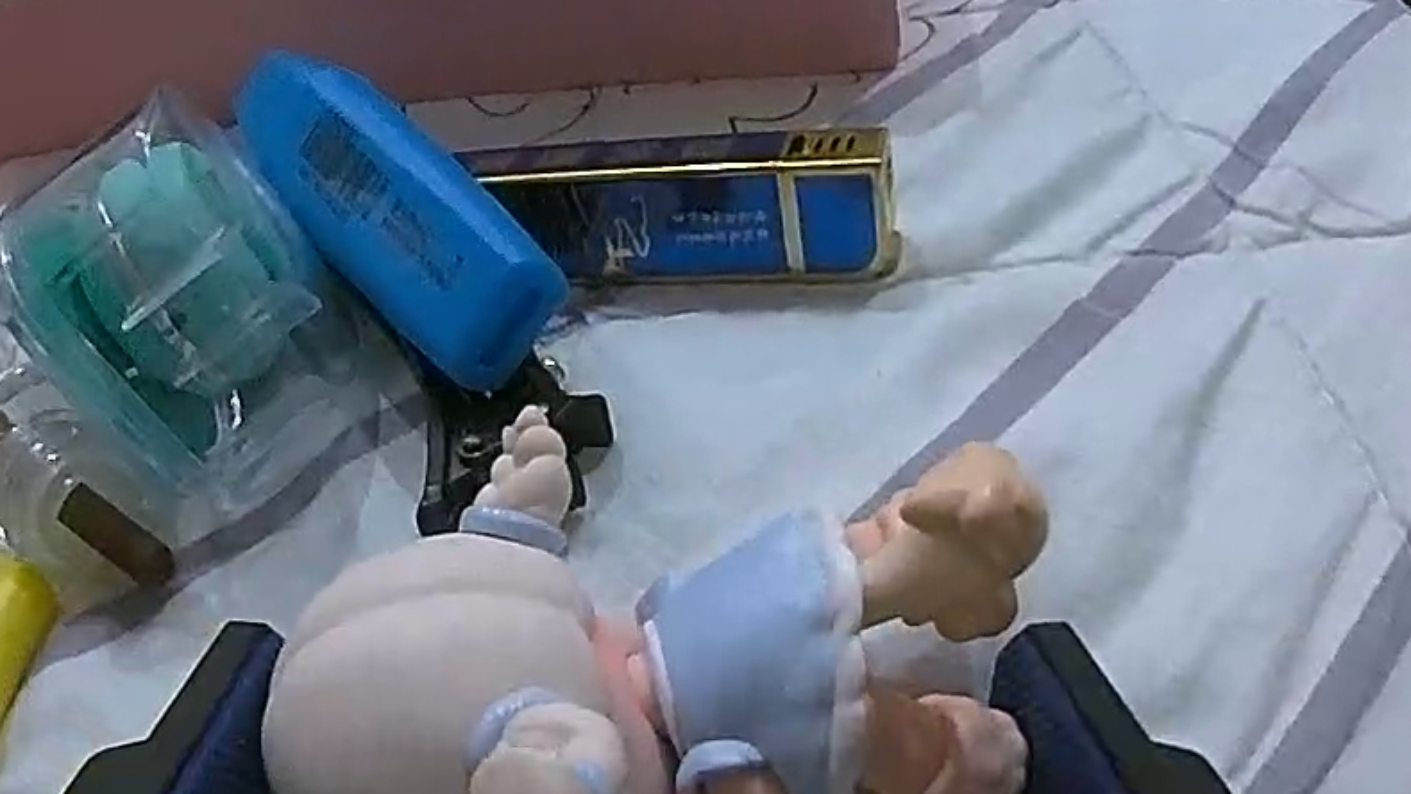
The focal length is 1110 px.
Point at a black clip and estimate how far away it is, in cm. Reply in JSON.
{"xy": [451, 458], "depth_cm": 14.7}
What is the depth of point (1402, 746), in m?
0.093
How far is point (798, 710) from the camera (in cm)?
8.8
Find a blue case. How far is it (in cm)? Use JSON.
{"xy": [396, 222], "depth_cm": 15.5}
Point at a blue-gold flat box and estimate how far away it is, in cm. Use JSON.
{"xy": [700, 222], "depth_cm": 16.8}
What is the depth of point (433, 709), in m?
0.086
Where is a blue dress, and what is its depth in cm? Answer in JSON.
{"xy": [760, 651], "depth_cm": 9.0}
